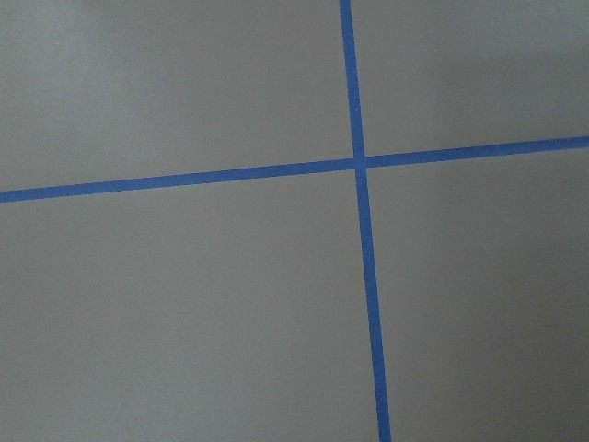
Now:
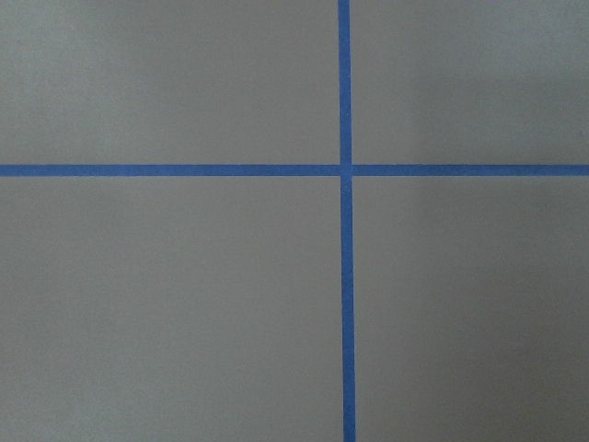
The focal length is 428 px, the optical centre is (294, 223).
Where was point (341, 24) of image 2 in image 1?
[344, 21]
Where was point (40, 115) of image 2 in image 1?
[71, 138]
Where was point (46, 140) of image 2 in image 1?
[79, 161]
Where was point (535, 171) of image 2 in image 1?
[552, 147]
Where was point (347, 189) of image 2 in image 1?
[362, 181]
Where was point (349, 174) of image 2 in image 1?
[363, 166]
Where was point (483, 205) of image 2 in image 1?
[501, 186]
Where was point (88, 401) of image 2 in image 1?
[136, 398]
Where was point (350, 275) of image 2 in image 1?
[372, 265]
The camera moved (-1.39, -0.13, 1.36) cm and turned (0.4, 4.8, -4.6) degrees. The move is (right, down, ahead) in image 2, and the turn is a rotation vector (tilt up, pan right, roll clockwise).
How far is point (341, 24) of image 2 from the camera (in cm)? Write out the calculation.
In image 1: (344, 21)
Lens distortion: small
With the camera's turn undone = (344, 21) rotated by (-0.4, -4.8, 4.6) degrees = (324, 29)
Parallax in x = 324 - 341 = -17 px
Pixels from centre = 324 - 294 = 30 px
Depth = (focal length * move right - pixels from centre * move ahead) / parallax = (428 * (-1.39) - 30 * 1.36) / (-17) = (-594.92 - 40.8) / (-17) = -635.72 / (-17) = 37.4 cm
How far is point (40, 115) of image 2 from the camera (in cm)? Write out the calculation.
In image 1: (71, 138)
Lens distortion: small
With the camera's turn undone = (71, 138) rotated by (-0.4, -4.8, 4.6) degrees = (32, 117)
Parallax in x = 32 - 40 = -8 px, too small to triangulate
Estimated depth ~ 35.8 cm
